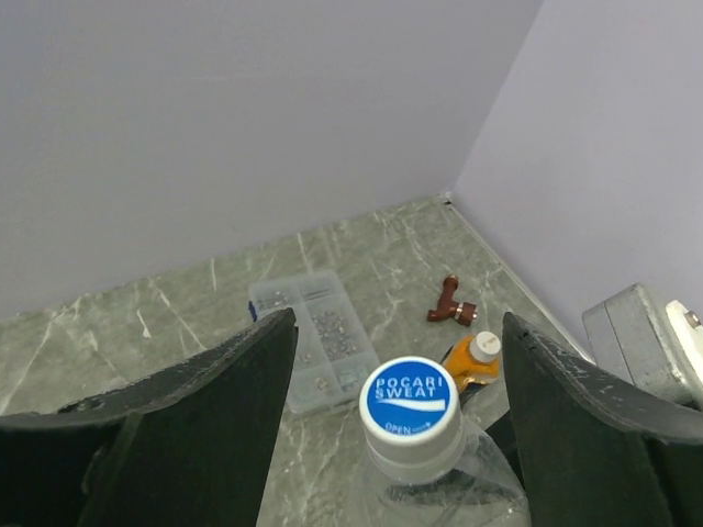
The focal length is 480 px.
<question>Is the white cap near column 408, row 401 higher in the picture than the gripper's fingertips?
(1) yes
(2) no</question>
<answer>(2) no</answer>
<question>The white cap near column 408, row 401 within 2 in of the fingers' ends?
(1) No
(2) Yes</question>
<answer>(2) Yes</answer>
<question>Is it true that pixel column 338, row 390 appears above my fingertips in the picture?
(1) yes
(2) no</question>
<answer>(2) no</answer>
